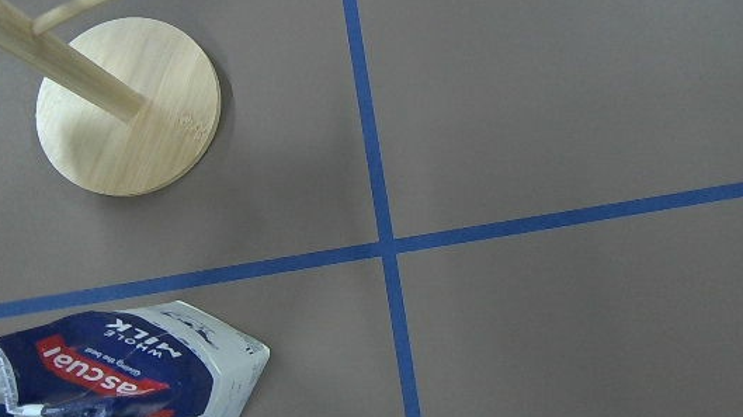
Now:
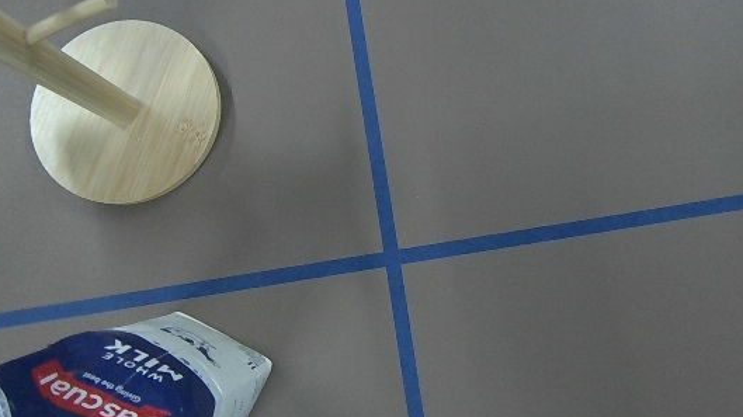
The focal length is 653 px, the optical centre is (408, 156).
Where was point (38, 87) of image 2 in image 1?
[44, 81]
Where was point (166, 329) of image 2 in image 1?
[166, 313]
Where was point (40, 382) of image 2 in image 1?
[43, 355]
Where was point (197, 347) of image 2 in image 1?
[196, 330]
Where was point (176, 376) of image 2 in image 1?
[175, 354]
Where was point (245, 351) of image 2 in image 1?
[243, 338]
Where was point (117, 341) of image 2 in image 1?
[118, 320]
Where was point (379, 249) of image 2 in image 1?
[375, 239]
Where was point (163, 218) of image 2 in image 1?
[164, 209]
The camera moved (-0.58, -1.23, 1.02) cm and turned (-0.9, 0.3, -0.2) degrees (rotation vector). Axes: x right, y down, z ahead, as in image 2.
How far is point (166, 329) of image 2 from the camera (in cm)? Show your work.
In image 1: (166, 313)
Lens distortion: small
Corrected for the turn = (166, 313) rotated by (0.9, -0.3, 0.2) degrees = (162, 302)
Disparity in y = 302 - 329 = -27 px
Pixels from centre = 302 - 156 = 146 px
Depth = (focal length · move down - pixels from centre · move ahead) / disparity = (653 · (-1.23) - 146 · 1.02) / (-27) = (-803.19 - 148.92) / (-27) = -952.11 / (-27) = 35.3 cm
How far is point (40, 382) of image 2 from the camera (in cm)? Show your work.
In image 1: (43, 355)
Lens distortion: small
Corrected for the turn = (43, 355) rotated by (0.9, -0.3, 0.2) degrees = (40, 343)
Disparity in y = 343 - 382 = -39 px
Pixels from centre = 343 - 156 = 187 px
Depth = (focal length · move down - pixels from centre · move ahead) / disparity = (653 · (-1.23) - 187 · 1.02) / (-39) = (-803.19 - 190.74) / (-39) = -993.93 / (-39) = 25.5 cm
